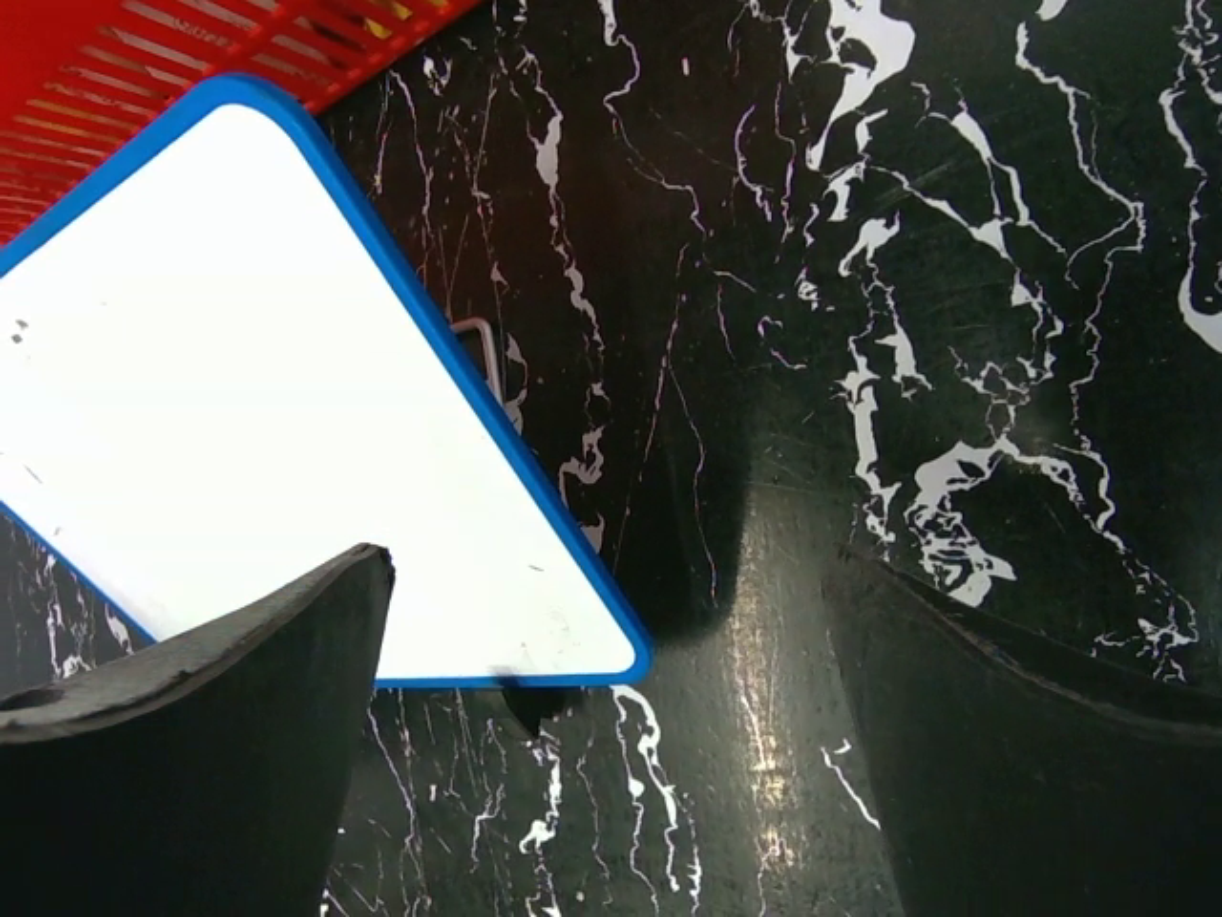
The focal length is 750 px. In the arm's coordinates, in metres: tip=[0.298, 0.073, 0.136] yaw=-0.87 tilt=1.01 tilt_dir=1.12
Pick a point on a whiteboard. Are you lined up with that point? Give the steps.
Whiteboard: at (239, 392)
Where the gripper would land if lowered vertically: (809, 526)
Gap right in the image ≈ -0.139 m
Gap up in the image ≈ 0.044 m
Image right, in the arm's axes = (cos(yaw), sin(yaw)) = (cos(-0.87), sin(-0.87)) = (0.645, -0.764)
Image up, in the arm's axes = (-sin(yaw), cos(yaw)) = (0.764, 0.645)
Move = gap right · image right + gap up · image up = -0.139 · (0.645, -0.764) + 0.044 · (0.764, 0.645) = (-0.056, 0.135) m
Target = tip + move = (0.298, 0.073) + (-0.056, 0.135) = (0.242, 0.208) m
Distance to move = √((-0.056)² + 0.135²) = 0.146 m
Lined up (within 0.02 m)? 0.146 ≥ 0.02, so no
